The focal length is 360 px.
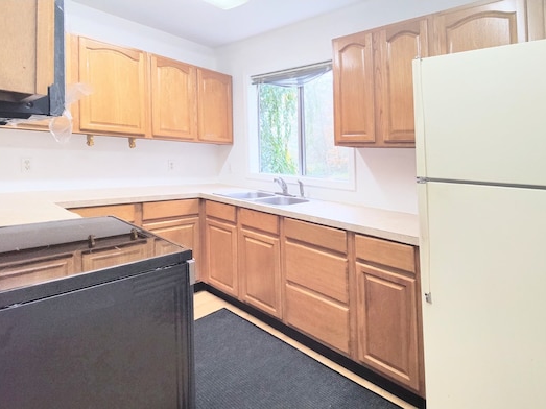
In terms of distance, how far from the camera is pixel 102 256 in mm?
937

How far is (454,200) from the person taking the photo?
1.32 metres

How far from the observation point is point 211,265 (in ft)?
10.1

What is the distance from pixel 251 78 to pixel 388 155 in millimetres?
1734

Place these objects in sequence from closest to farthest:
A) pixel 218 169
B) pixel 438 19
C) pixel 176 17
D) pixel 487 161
pixel 487 161
pixel 438 19
pixel 176 17
pixel 218 169

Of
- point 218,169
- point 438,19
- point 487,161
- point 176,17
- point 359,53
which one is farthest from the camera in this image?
point 218,169

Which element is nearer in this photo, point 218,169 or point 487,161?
point 487,161

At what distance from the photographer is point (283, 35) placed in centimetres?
312

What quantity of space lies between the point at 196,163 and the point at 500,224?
3.08 meters

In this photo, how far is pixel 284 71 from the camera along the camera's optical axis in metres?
3.15

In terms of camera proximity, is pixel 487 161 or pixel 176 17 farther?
pixel 176 17

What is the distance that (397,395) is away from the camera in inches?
72.0

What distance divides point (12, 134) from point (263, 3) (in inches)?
82.8

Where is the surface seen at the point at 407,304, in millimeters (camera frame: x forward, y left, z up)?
(1678, -642, -474)

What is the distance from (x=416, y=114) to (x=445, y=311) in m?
0.79

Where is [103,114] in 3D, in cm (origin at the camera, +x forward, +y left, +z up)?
(275, 129, 69)

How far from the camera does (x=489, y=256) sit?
124 cm

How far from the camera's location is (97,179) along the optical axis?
10.3 ft

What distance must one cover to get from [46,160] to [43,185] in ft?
0.65

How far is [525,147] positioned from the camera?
3.75 ft

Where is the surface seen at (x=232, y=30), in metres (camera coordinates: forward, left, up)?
(3.24, 0.37, 1.58)

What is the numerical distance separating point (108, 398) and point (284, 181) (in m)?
2.47

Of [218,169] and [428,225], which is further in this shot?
[218,169]
